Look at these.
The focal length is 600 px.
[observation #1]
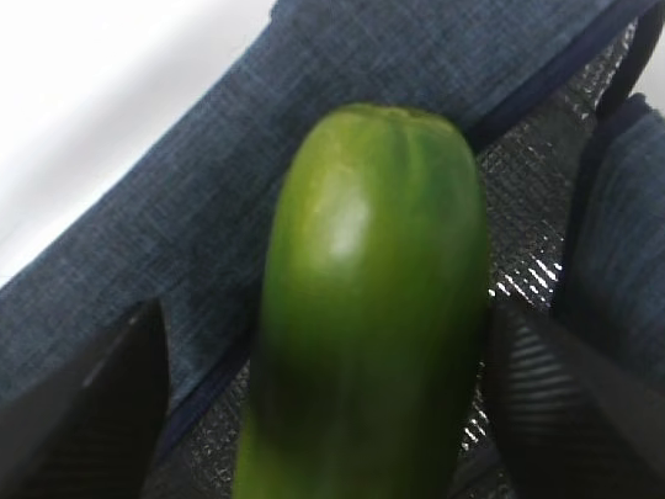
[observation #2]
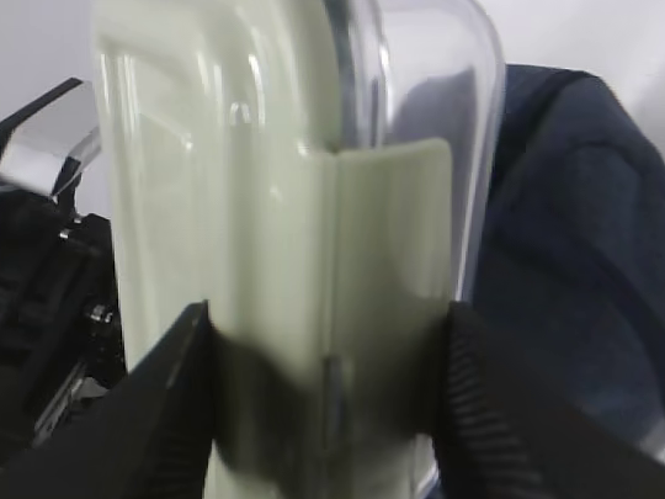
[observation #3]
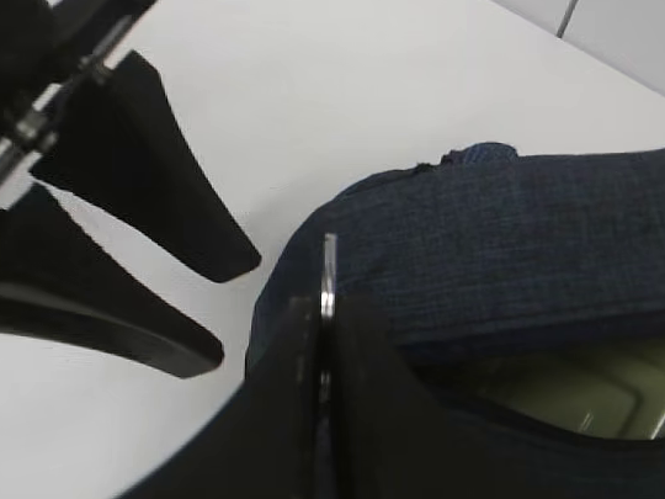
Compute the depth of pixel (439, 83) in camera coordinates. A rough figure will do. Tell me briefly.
I'd say 20 in.
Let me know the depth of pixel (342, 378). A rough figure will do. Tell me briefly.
4 in, roughly.
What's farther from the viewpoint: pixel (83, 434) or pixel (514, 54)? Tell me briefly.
It's pixel (514, 54).
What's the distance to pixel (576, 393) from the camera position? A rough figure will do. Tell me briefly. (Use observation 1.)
That's 3 in.
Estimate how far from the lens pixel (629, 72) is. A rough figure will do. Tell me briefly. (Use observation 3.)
21 in from the camera.
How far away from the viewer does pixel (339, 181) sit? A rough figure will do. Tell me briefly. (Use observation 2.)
It's roughly 3 in from the lens.
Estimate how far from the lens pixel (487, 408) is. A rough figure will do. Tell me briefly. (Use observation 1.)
It's about 5 in away.
